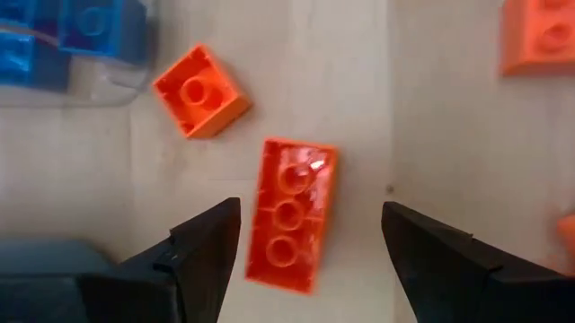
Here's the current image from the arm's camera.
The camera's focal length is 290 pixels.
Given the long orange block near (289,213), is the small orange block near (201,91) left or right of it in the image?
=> left
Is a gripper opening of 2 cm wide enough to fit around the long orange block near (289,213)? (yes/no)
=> no
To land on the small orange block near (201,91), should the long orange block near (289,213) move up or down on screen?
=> up
